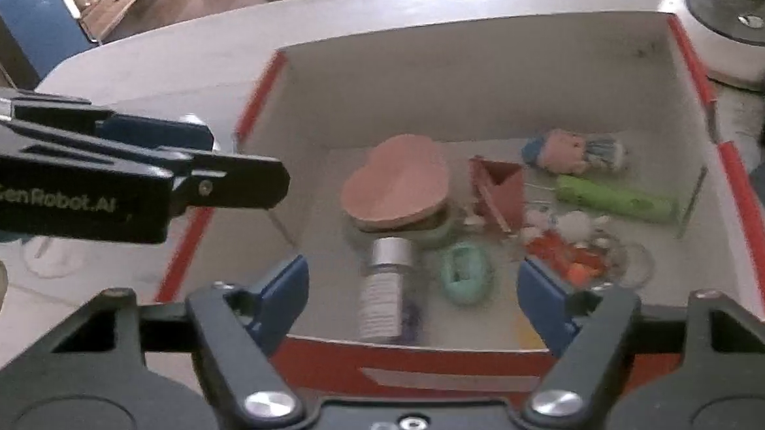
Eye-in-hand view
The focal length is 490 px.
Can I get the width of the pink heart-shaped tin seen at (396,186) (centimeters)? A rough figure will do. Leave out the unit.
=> 7
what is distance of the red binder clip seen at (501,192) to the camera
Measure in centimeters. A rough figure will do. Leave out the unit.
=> 28
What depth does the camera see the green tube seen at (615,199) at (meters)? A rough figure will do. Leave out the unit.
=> 0.29
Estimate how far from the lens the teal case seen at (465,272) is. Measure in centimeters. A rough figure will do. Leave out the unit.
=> 27
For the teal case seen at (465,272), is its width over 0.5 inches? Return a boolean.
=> true
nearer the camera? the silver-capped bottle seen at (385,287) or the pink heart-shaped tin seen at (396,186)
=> silver-capped bottle
